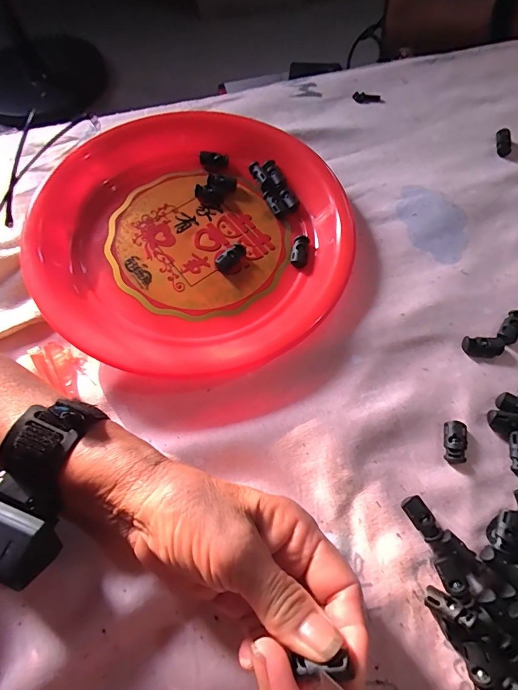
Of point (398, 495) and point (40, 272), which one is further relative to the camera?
point (40, 272)

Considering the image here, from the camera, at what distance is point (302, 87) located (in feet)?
1.31

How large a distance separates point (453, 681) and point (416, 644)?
0.03 m

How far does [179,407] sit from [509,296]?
0.28 meters

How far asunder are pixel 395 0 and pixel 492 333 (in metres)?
0.60

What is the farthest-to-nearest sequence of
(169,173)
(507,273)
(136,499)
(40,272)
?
(169,173) → (507,273) → (40,272) → (136,499)

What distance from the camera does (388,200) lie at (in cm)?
34.1

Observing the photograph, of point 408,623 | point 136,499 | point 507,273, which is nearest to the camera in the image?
point 136,499

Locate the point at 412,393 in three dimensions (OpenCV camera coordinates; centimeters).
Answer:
(11.3, 3.5, 27.6)

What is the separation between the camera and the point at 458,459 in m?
0.25

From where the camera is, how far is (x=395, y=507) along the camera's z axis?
0.811 feet

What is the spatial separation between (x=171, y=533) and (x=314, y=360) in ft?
0.50

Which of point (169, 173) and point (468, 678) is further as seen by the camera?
point (169, 173)

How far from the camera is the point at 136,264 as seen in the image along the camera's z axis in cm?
30.9

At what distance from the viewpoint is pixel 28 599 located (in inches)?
9.03

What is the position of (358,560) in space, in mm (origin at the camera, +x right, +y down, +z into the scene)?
(63, 136, 237)

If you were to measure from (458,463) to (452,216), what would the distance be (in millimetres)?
211

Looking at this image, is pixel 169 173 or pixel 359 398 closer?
pixel 359 398

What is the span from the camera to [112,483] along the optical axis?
203 millimetres

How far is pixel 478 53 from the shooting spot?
0.43 m

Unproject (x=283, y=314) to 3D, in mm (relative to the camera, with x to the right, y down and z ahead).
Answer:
(19, -25, 298)

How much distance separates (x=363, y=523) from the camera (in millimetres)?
243

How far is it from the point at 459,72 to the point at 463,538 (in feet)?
1.53
